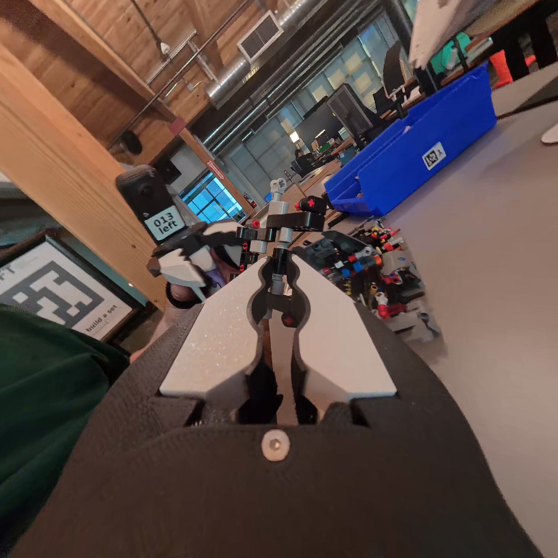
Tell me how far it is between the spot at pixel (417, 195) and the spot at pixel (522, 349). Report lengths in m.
0.364m

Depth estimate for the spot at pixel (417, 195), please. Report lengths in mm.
446mm

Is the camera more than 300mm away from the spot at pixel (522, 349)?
no

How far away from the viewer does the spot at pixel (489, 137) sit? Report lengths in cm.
42.9cm

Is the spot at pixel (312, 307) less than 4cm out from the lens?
no

